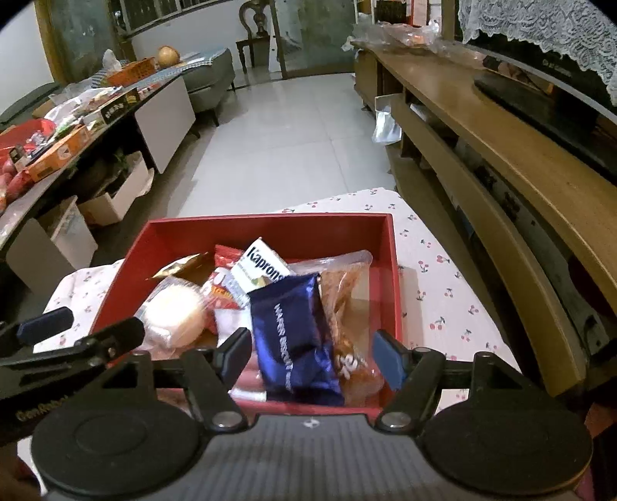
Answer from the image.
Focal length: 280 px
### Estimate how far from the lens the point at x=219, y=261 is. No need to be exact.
around 32 cm

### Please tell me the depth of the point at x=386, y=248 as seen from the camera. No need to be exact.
around 26 cm

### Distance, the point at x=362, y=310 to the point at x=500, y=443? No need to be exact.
around 25 cm

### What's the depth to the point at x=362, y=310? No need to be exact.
around 29 cm

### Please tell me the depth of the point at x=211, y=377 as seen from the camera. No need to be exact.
around 7 cm

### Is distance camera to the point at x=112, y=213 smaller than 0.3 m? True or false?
false

